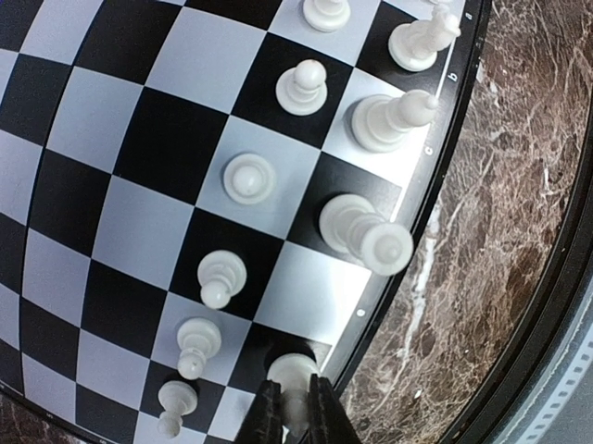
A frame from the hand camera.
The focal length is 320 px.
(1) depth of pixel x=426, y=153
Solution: Approximately 103 mm.
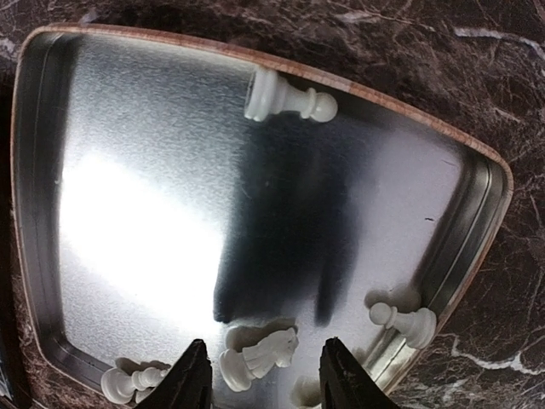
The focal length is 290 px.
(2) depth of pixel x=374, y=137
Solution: Approximately 83 mm.
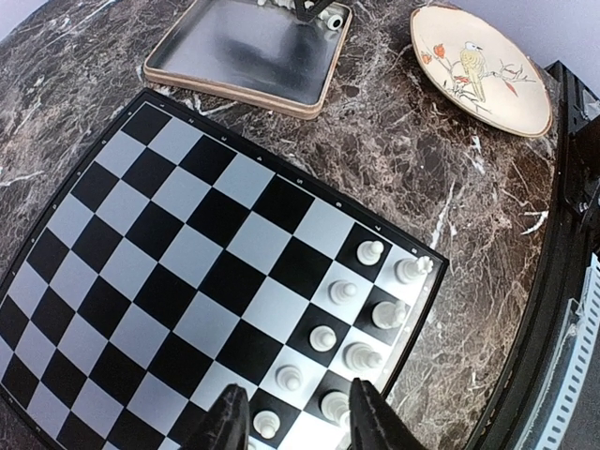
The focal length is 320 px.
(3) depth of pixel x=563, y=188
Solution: Approximately 266 mm.
